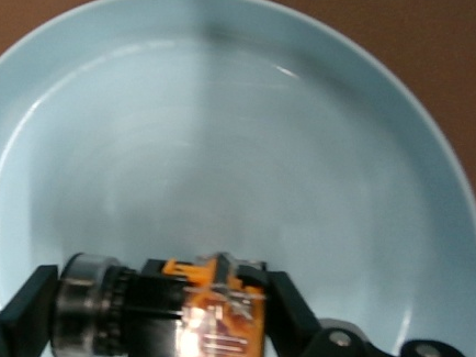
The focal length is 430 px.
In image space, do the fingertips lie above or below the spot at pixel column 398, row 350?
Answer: Above.
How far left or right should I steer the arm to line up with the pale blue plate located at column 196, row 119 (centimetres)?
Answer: right 1.3
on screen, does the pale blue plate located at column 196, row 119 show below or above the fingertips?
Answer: Above.
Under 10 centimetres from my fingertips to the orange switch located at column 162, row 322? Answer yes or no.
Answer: Yes.
